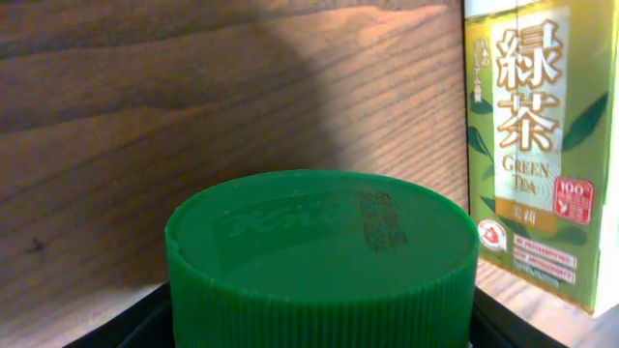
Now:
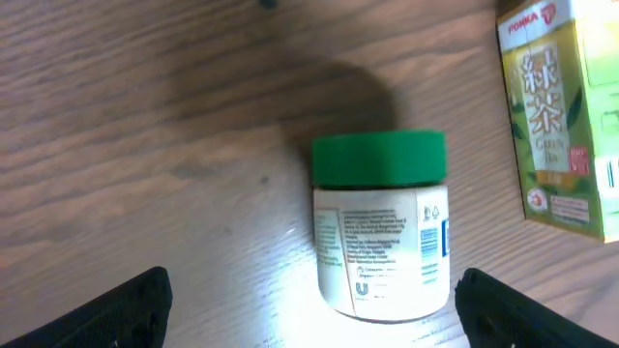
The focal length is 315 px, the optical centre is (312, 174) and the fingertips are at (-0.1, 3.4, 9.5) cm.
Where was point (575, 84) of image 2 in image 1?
[599, 88]
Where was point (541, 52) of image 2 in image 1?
[537, 26]
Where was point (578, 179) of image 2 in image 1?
[567, 225]
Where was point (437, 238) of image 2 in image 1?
out of view
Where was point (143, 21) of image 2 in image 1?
out of view
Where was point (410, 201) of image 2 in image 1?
out of view
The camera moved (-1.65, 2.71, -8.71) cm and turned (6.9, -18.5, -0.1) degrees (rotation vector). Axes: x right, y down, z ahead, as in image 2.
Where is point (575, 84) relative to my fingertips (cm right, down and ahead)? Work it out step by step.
Match in image 1: (599, 88)
Lens distortion: small
With the camera's turn undone = (599, 88) rotated by (-6.9, 18.5, 0.1) degrees = (858, 96)
Parallax in x = 858 - 575 = 283 px
Pixels from centre = 858 - 312 = 546 px
Depth = (focal length * move right - pixels from centre * move ahead) / parallax = (315 * (-1.65) - 546 * (-8.71)) / 283 = (-519.75 - (-4755.66)) / 283 = 4235.91 / 283 = 15.0 cm
Right of the camera: about 12.7 cm
Down from the camera: about -4.3 cm
From the fingertips = (right, down, depth) - fingertips = (12.7, -4.3, 15.0) - (-0.1, 3.4, 9.5) = (12.8, -7.7, 5.5) cm
Between the fingers? no
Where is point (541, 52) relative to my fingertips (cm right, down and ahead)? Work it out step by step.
Match in image 1: (537, 26)
Lens distortion: small
With the camera's turn undone = (537, 26) rotated by (-6.9, 18.5, 0.1) degrees = (722, 27)
Parallax in x = 722 - 541 = 181 px
Pixels from centre = 722 - 312 = 410 px
Depth = (focal length * move right - pixels from centre * move ahead) / parallax = (315 * (-1.65) - 410 * (-8.71)) / 181 = (-519.75 - (-3571.1)) / 181 = 3051.35 / 181 = 16.9 cm
Right of the camera: about 12.5 cm
Down from the camera: about -6.6 cm
From the fingertips = (right, down, depth) - fingertips = (12.5, -6.6, 16.9) - (-0.1, 3.4, 9.5) = (12.6, -10.0, 7.4) cm
Between the fingers? no
